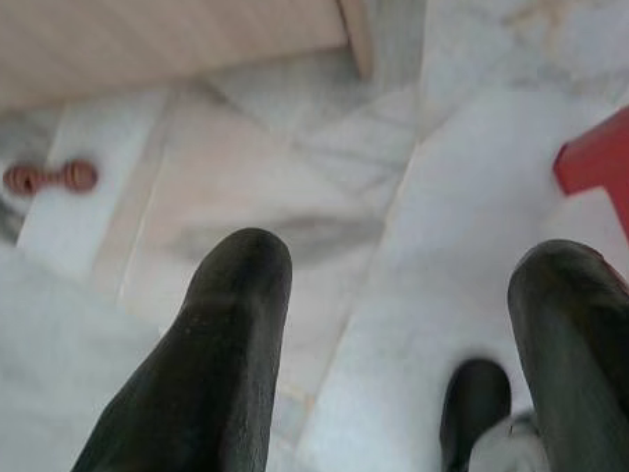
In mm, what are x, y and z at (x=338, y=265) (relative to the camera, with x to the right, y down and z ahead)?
(29, 35, 662)

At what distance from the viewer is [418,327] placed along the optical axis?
0.64m

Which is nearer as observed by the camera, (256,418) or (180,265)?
(256,418)

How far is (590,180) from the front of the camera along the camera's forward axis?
21.99 inches

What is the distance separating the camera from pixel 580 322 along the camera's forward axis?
75 mm

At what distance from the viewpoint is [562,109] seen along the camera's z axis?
639mm

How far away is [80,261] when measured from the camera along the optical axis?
0.72 meters

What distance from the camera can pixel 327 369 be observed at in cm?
64.8

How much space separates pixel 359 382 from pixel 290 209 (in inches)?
8.58

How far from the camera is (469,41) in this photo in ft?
2.19

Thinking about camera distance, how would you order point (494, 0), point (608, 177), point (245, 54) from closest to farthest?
point (608, 177), point (245, 54), point (494, 0)

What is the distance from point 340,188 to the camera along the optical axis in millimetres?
673

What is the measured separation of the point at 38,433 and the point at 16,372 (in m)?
0.08

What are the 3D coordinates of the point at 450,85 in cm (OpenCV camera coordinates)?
(16.2, -17.9, 66.4)

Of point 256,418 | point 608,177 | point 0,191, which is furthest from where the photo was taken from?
point 0,191

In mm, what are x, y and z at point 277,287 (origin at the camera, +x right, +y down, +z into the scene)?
(-6, 9, 100)

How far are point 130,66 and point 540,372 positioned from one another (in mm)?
579

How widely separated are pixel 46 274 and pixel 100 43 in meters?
0.33

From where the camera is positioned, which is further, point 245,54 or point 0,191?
point 0,191

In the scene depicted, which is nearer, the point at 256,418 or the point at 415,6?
the point at 256,418

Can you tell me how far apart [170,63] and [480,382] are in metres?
0.47

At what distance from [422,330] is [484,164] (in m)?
0.21

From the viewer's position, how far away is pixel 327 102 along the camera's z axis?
0.69 m
